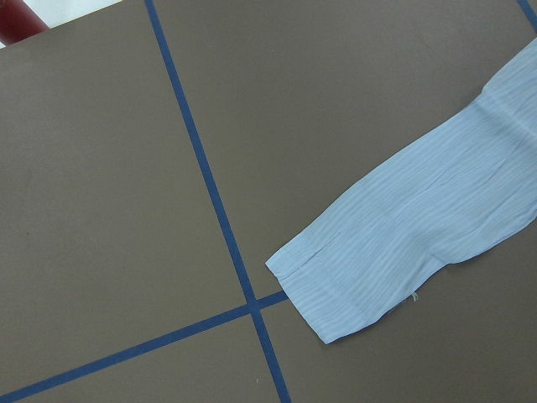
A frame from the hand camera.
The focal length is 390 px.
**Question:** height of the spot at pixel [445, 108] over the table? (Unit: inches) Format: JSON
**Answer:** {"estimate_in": 0.0}

